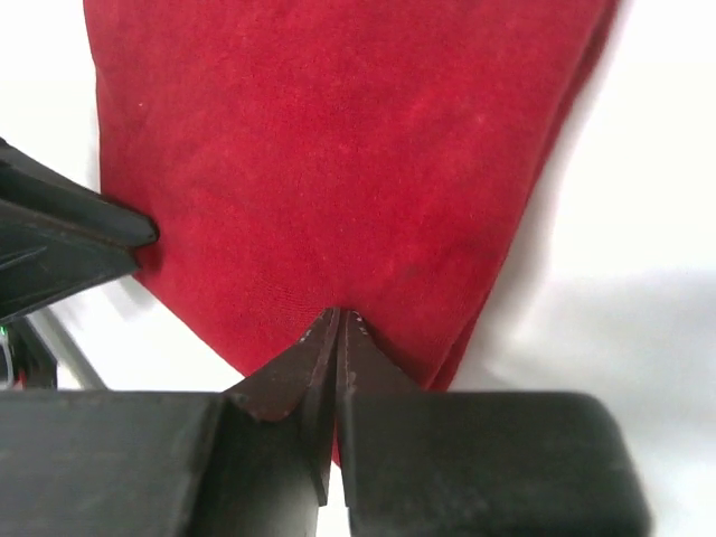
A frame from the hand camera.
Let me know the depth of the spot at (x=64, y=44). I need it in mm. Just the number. 260
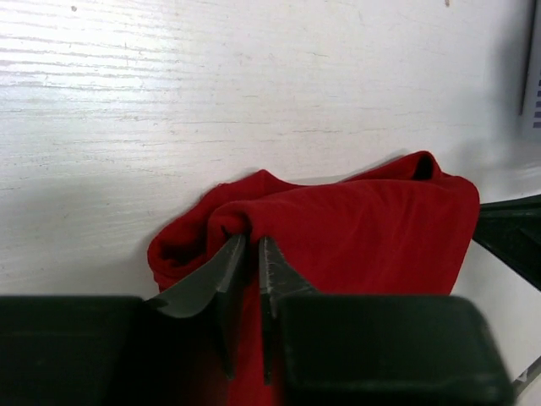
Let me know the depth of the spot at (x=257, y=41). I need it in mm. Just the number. 176
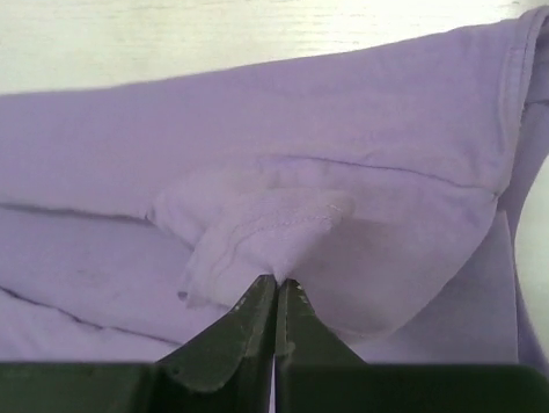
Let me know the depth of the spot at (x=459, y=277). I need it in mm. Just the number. 251
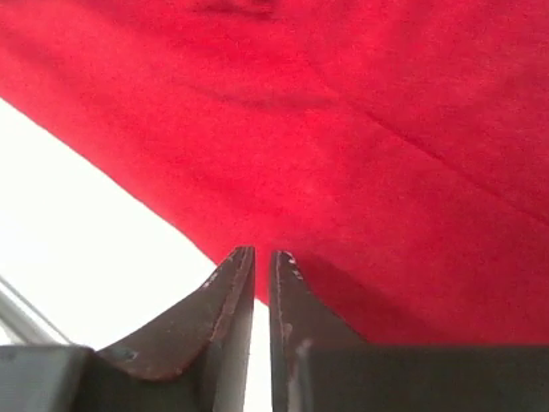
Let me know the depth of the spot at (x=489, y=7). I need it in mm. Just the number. 129
